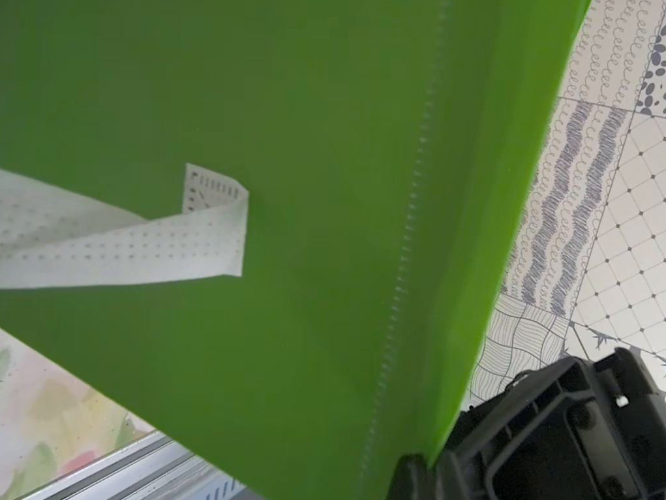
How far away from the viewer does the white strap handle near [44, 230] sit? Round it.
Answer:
4 inches.
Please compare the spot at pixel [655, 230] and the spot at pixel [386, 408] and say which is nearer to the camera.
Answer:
The spot at pixel [386, 408].
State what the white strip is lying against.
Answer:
The white strip is lying against the smooth green surface.
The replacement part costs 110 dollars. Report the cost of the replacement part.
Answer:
110 dollars
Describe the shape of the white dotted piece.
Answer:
It is a long, flat strip that is folded over near its right end.
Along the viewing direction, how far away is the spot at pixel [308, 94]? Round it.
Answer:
5 inches.
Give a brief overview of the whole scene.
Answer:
A large green sheet-like surface fills most of the view, with a white dotted strip across its left side. A black mechanical part is at the lower right, in front of patterned grey and white tiles. A pastel patterned surface and some silvery metal rails show at the lower left.
